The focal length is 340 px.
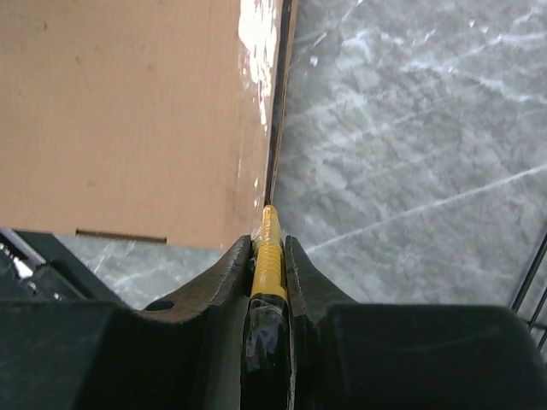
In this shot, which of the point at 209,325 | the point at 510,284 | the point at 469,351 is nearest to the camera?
the point at 469,351

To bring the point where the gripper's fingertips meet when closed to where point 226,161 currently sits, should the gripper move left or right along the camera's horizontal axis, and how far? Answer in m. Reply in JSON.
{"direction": "left", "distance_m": 0.028}

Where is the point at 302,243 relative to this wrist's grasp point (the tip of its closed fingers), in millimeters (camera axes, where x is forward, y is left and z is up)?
(133, -25, -16)

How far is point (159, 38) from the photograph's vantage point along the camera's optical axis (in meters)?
0.197

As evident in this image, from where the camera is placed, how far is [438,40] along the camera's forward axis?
0.253m

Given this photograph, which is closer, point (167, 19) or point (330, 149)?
point (167, 19)

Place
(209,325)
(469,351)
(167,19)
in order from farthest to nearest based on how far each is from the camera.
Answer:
(167,19) → (209,325) → (469,351)

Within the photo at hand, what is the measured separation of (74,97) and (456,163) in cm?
27.7

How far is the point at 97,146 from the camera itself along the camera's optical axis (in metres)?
0.207

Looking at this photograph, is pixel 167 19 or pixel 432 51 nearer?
pixel 167 19

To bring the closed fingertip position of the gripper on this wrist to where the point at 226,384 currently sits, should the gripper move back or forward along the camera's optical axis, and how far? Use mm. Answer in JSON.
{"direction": "back", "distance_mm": 73}

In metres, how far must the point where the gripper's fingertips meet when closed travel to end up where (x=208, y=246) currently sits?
0.081

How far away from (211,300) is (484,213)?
0.889 ft

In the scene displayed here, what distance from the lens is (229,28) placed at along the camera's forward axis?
0.197 m

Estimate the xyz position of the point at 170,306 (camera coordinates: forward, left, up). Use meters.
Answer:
(0.074, 0.024, -0.023)

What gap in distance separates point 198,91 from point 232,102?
2.2cm

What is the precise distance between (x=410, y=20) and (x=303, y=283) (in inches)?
9.57

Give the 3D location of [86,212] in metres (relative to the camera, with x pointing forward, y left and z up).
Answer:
(0.213, 0.123, -0.006)

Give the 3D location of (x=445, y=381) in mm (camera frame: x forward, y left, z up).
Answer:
(29, -14, -16)

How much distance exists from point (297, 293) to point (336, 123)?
0.203 meters

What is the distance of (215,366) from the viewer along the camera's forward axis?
6.3cm

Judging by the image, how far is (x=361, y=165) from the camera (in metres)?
0.270

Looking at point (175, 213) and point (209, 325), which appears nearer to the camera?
point (209, 325)

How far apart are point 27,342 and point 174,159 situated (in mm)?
187

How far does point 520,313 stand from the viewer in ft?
0.945

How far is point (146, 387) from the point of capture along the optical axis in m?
0.040

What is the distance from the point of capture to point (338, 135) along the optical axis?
0.873ft
